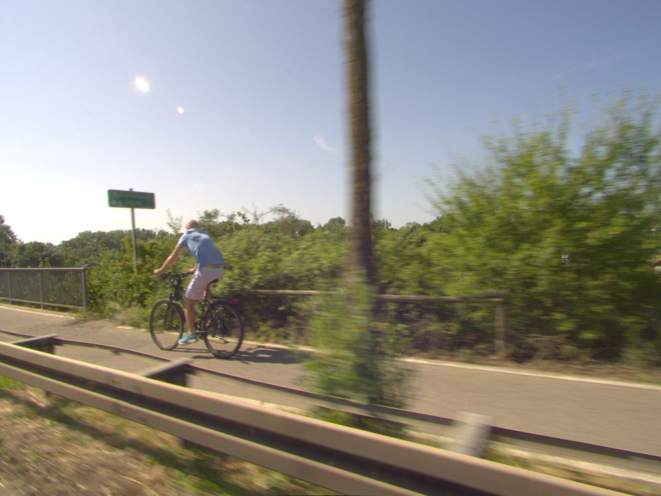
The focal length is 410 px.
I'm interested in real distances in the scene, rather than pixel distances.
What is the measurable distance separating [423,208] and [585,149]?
1.97 m

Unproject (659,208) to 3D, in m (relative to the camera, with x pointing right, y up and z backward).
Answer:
(4.03, 0.46, -5.05)

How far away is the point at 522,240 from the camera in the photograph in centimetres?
511

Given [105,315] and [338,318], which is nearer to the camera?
[338,318]

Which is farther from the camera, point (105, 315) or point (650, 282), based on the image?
point (105, 315)

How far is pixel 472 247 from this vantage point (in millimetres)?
5239

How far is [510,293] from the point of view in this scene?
192 inches

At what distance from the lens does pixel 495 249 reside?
4928mm

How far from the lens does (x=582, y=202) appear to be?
182 inches

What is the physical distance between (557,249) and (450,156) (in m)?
1.94

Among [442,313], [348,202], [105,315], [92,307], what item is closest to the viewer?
[348,202]

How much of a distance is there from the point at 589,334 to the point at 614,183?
5.44 ft

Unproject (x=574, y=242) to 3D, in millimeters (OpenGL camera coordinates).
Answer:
(2683, 55, -4505)

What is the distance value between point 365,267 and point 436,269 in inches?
151

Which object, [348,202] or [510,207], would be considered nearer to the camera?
[348,202]

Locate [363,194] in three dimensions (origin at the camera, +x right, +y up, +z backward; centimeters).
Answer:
(19, 31, -242)

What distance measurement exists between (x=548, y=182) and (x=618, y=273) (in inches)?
47.7

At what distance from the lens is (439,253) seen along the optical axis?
549 cm

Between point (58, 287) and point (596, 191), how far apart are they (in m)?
10.8

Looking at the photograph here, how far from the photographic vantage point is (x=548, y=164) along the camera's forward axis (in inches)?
185

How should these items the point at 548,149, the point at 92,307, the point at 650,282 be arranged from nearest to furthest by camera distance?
1. the point at 650,282
2. the point at 548,149
3. the point at 92,307

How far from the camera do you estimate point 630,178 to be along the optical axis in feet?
15.0

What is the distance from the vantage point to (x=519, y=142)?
501 cm
